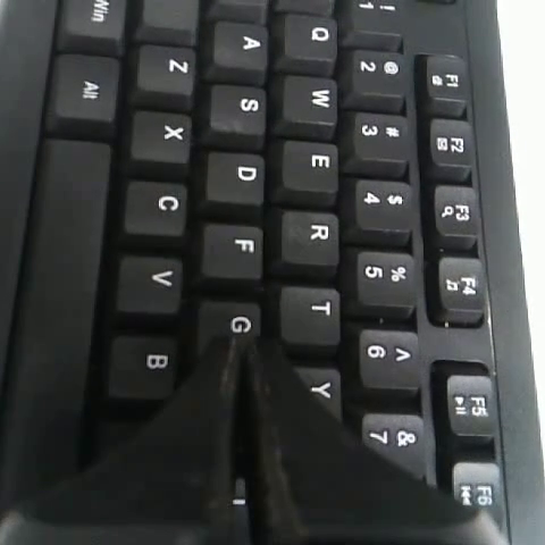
Aligning the claw with the keyboard near 192,173 in the gripper's frame takes 0.5 inches to the left and 1.7 inches up.
In the gripper's forward direction, the gap from the tips to the keyboard near 192,173 measures 1.5 inches.
